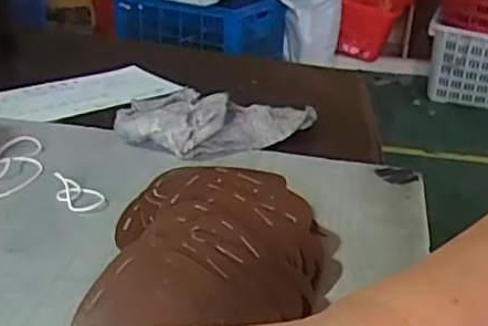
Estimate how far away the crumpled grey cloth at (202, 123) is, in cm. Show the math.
Opposite edges: (117, 111), (295, 133)
True size ≈ 14.8 cm
Size in the image = sqrt((295 - 117)^2 + (133 - 111)^2) = 179 px
Focal length ≈ 640 px
Distance from the camera = focal length * true size / size in the image = 640 * 14.8 / 179 = 52.9 cm
